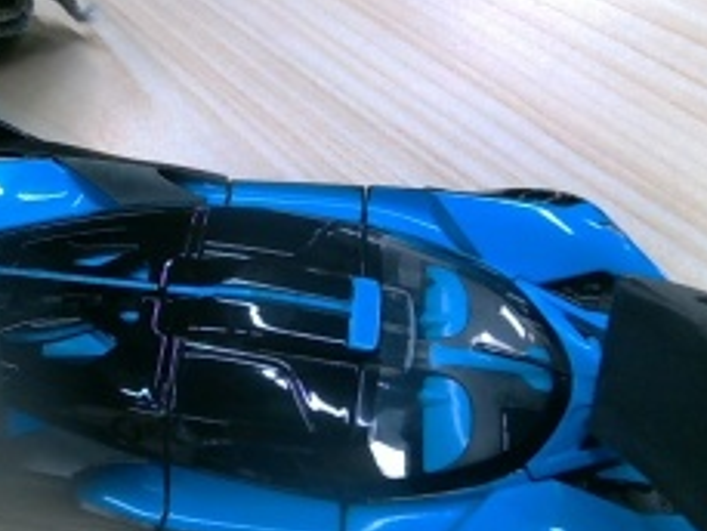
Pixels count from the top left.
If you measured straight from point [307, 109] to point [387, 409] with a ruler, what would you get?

9.1 cm

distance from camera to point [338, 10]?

18.5 cm

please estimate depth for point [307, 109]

16.4 cm

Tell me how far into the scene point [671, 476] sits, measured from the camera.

8.1 cm

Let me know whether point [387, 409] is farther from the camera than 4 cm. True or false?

True

